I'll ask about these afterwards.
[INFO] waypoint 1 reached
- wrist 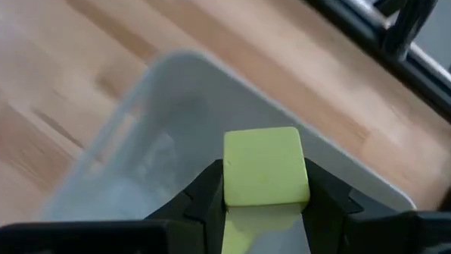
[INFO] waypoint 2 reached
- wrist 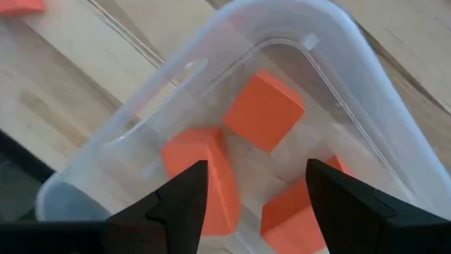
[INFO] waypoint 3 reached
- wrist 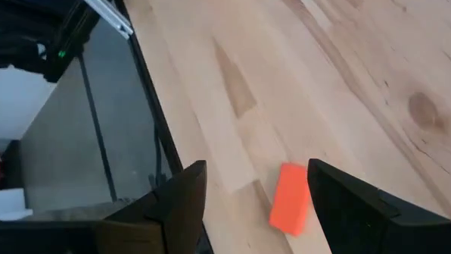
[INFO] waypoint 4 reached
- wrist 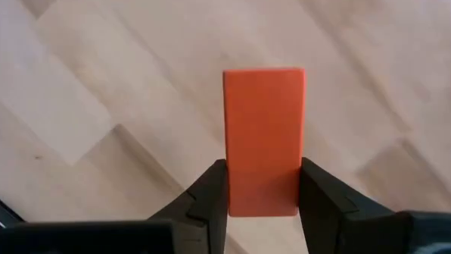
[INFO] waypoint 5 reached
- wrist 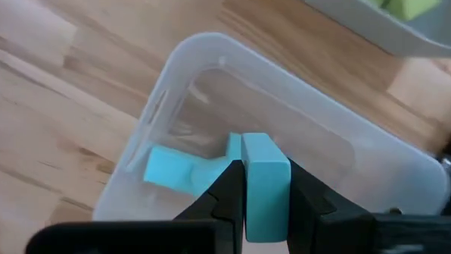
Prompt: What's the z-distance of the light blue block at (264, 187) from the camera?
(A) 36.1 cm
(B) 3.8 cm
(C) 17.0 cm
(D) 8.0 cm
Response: D

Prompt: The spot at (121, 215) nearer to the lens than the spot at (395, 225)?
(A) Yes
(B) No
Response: B

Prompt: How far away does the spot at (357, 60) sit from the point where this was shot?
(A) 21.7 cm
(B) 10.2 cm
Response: A

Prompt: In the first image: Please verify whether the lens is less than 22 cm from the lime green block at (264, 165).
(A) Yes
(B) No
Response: A

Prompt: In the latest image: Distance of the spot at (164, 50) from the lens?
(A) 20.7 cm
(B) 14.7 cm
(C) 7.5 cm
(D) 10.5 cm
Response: A

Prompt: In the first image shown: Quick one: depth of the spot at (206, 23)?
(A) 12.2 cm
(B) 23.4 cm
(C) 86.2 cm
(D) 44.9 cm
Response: B

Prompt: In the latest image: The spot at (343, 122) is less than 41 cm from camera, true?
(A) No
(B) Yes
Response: B

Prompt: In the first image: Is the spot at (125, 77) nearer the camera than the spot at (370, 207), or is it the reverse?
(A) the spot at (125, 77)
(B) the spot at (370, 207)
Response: B

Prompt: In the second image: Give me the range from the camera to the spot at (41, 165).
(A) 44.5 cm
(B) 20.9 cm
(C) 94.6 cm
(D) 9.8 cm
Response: B

